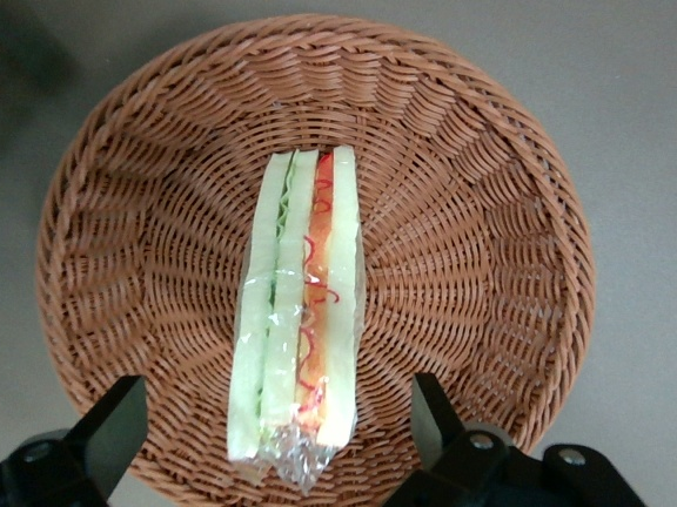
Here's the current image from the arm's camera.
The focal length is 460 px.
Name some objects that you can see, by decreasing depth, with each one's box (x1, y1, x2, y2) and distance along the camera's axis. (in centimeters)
- brown wicker basket: [36, 15, 594, 506]; 27.6 cm
- wrapped sandwich: [227, 147, 364, 492]; 17.1 cm

